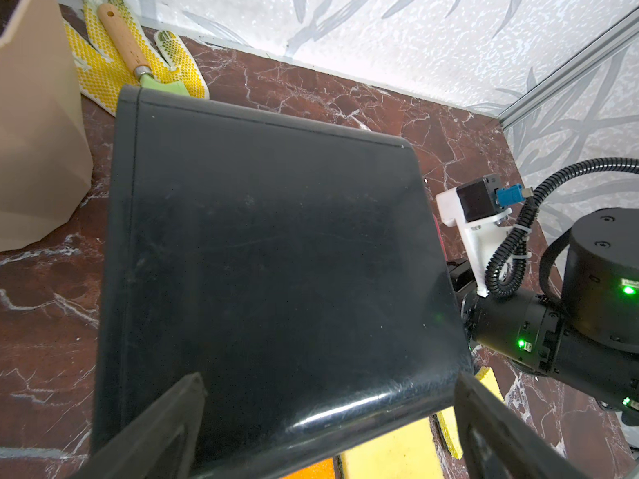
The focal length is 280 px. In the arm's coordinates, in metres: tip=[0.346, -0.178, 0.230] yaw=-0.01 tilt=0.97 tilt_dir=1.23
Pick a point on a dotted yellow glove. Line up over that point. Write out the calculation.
Dotted yellow glove: at (103, 74)
Going straight down, the gripper lands at: (294, 383)
Error right in the picture ~ -0.179 m
Error up in the picture ~ 0.282 m
Picture right, in the arm's axes = (cos(yaw), sin(yaw)) = (cos(-0.01), sin(-0.01)) = (1.000, -0.010)
Picture up, in the arm's axes = (-sin(yaw), cos(yaw)) = (0.010, 1.000)
Move = error right * picture right + error up * picture up = -0.179 * (1.000, -0.010) + 0.282 * (0.010, 1.000) = (-0.176, 0.284) m
New position = tip + move = (0.346, -0.178) + (-0.176, 0.284) = (0.170, 0.106) m
Length of the move = sqrt((-0.176)**2 + 0.284**2) = 0.334 m
Lined up before the move (within 0.02 m)? 0.334 >= 0.02, so no
